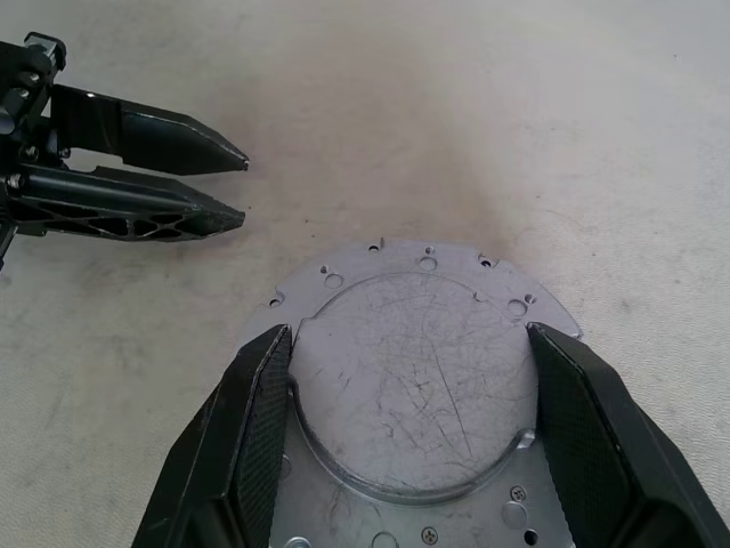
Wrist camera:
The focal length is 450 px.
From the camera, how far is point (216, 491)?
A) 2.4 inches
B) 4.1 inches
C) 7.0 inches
A
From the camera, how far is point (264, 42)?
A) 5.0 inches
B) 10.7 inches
B
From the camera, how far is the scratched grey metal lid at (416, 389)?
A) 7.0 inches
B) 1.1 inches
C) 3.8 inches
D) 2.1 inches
C
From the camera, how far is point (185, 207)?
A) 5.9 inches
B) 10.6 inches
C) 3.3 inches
A
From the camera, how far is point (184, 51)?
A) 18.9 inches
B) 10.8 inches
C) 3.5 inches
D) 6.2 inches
B
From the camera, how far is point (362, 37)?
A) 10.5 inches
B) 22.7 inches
A
